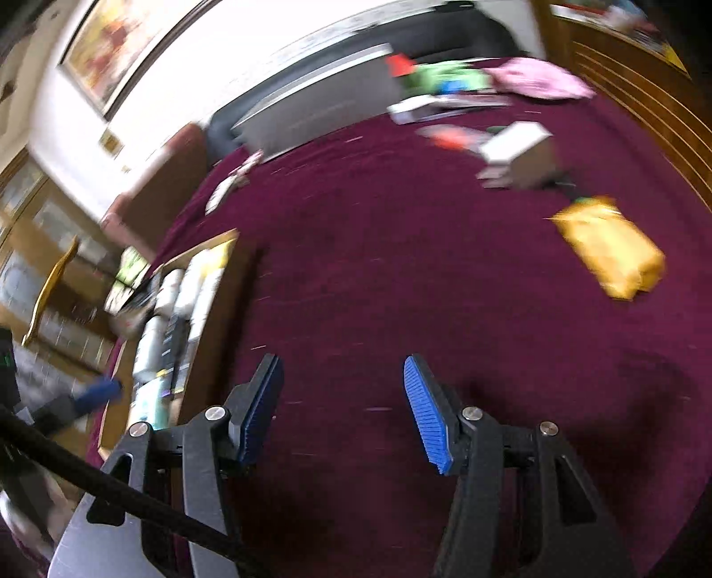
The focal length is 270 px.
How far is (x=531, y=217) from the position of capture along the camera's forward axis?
0.545 feet

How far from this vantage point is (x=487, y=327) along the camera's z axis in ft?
0.481

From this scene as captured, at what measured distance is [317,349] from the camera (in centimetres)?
19.4

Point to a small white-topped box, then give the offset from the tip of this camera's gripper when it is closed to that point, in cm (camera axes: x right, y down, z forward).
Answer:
[516, 142], offset (12.9, -14.8, 2.3)

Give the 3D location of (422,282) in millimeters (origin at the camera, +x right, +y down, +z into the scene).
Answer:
(55, -7, 184)

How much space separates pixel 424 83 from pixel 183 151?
5.142 ft

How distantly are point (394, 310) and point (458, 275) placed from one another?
5.0cm

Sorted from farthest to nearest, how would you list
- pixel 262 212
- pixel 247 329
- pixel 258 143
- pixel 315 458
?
pixel 258 143
pixel 262 212
pixel 247 329
pixel 315 458

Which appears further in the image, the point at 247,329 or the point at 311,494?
the point at 247,329

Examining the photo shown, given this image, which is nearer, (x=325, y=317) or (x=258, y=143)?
(x=325, y=317)

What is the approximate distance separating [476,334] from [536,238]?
8.7 centimetres

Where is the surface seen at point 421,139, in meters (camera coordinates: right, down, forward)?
(0.093, -0.181, 0.280)

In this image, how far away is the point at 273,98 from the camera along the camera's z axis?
47.2 cm

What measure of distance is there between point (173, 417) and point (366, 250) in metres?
0.248

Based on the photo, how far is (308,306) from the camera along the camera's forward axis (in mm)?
220

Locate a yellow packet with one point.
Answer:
(610, 249)

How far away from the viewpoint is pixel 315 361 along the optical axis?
19.0 cm

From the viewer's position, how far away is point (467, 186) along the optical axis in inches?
8.31

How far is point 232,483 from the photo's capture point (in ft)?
0.529
